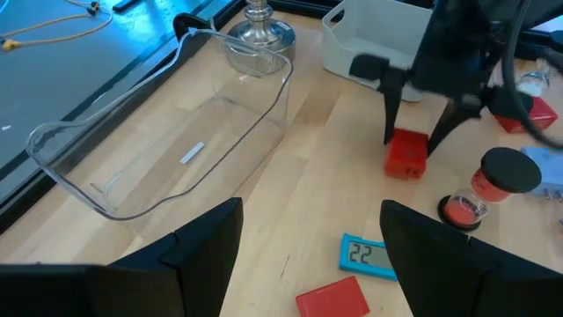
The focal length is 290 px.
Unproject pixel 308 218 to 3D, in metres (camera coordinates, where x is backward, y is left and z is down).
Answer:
(-0.333, -0.028, 0.067)

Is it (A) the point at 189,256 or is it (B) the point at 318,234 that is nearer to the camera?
(A) the point at 189,256

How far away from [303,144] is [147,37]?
231.0 centimetres

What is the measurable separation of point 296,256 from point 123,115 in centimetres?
33.6

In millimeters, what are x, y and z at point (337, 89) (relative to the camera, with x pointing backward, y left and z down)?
(-472, -88, -119)

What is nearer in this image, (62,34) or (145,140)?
(145,140)

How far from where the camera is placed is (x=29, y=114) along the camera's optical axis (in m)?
1.68

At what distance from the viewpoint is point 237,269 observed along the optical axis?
0.984 feet

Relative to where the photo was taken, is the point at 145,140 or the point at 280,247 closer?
the point at 280,247

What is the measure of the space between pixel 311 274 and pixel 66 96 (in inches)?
83.07

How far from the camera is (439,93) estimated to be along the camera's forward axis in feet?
0.89

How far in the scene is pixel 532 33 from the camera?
1.683ft

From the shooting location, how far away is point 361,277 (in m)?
0.29

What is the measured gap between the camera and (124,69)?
76.51 inches

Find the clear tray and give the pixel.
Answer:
(168, 132)

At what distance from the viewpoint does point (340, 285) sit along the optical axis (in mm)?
272

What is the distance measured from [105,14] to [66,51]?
0.55 m

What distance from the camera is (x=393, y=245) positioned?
0.10m
